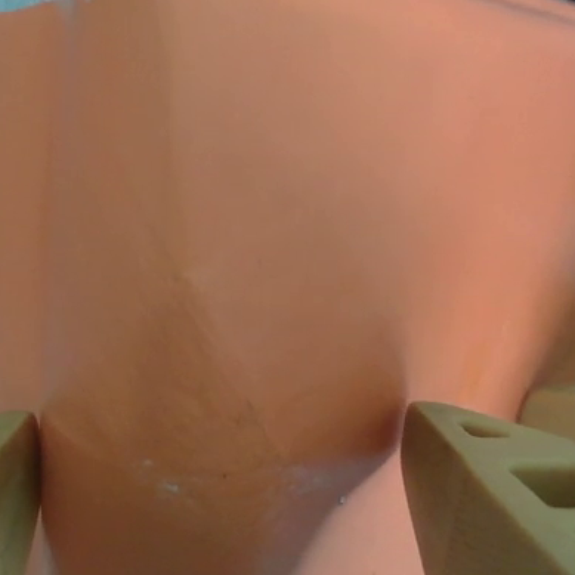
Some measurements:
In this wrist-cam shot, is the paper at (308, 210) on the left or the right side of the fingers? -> right
